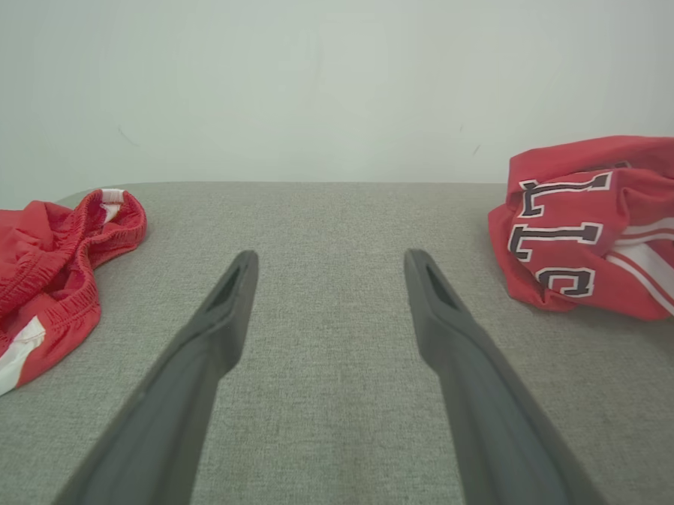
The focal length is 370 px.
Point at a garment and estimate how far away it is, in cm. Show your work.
Location: (612, 237)
Opposite edges: (623, 312), (661, 138)
Size in the image = √((661 − 623)² + (312 − 138)²) = 178 px
Actual size ≈ 11.1 cm
Depth = focal length × actual size ÷ size in the image = 370 × 11.1 ÷ 178 = 23.1 cm
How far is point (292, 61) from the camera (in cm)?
55.6
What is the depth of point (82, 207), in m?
0.327
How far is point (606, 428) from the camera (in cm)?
19.0
